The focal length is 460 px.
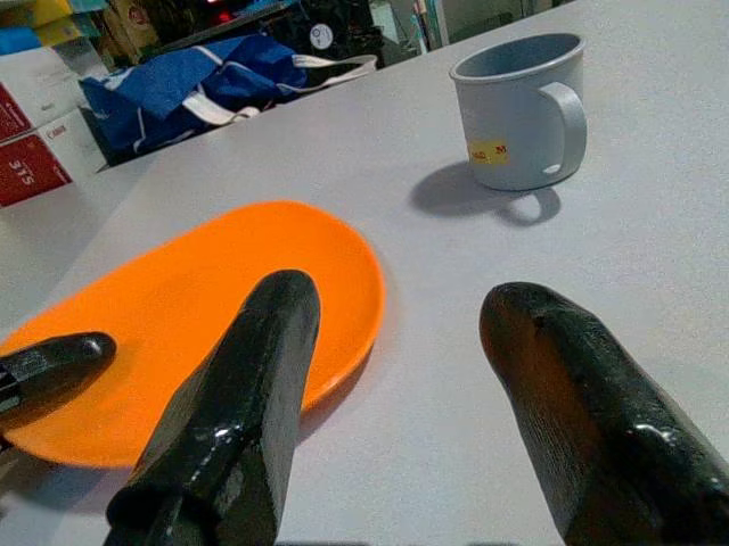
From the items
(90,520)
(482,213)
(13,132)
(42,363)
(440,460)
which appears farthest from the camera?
(13,132)

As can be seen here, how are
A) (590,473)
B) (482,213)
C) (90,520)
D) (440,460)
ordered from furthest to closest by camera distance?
1. (482,213)
2. (90,520)
3. (440,460)
4. (590,473)

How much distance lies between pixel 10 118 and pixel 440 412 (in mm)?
814

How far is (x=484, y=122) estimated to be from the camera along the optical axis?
0.276 m

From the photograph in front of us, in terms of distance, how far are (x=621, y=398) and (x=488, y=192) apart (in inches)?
10.18

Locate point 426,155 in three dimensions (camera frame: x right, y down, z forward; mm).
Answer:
(51, -93, 385)

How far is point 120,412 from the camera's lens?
0.234 metres

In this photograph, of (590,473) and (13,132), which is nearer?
(590,473)

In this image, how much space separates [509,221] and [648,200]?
0.072 metres

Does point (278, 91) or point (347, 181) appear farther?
point (278, 91)

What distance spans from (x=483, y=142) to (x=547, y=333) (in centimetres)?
23.5

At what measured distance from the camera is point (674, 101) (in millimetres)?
326

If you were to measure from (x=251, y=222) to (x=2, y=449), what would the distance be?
193 millimetres

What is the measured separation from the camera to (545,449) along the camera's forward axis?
3.07 inches

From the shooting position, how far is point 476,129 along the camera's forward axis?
28.5cm

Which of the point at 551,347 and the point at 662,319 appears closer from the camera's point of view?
the point at 551,347

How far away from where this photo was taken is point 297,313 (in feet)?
0.276

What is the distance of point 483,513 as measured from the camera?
14.8cm

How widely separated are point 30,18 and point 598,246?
0.993m

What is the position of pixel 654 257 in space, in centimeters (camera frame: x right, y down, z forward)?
(13.5, -0.4, 21.4)

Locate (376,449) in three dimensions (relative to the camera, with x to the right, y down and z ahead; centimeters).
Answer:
(0.4, 7.1, 17.8)

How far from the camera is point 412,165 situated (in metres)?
0.377

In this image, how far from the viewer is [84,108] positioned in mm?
818
